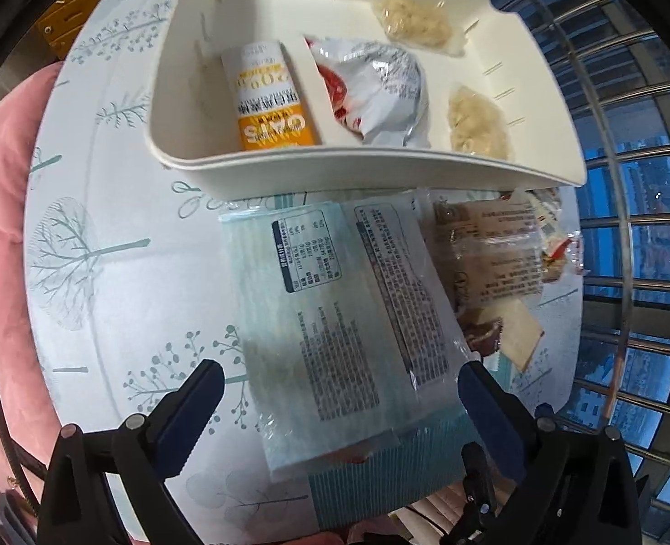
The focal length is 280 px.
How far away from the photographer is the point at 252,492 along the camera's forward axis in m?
0.177

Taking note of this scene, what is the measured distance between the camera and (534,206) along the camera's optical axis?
0.223 metres

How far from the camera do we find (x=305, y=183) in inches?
6.12

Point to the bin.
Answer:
(385, 175)

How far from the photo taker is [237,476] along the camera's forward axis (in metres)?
0.174

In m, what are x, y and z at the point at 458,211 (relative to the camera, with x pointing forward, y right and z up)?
(0.182, 0.088, 0.044)

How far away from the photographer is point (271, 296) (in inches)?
5.67

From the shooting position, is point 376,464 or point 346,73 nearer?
point 346,73

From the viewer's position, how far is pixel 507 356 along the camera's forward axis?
0.234m

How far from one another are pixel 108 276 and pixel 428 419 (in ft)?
0.739

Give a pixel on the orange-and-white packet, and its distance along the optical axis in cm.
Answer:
[269,98], 15.9 cm

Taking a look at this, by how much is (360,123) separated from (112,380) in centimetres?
25.7

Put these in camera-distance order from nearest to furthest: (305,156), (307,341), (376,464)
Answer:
(305,156) → (307,341) → (376,464)

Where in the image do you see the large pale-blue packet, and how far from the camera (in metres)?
(335,321), 0.138 metres

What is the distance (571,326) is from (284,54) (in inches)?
18.78

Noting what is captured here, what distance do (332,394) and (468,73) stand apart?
343 mm

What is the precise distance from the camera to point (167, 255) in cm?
16.4

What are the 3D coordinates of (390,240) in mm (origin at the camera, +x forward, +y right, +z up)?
(156, 31, 18)

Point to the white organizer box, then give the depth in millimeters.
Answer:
[339, 169], 132 millimeters

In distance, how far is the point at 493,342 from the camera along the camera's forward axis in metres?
0.212

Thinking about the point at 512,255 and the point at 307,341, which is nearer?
the point at 307,341

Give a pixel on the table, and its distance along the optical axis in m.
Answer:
(112,294), 0.151 m
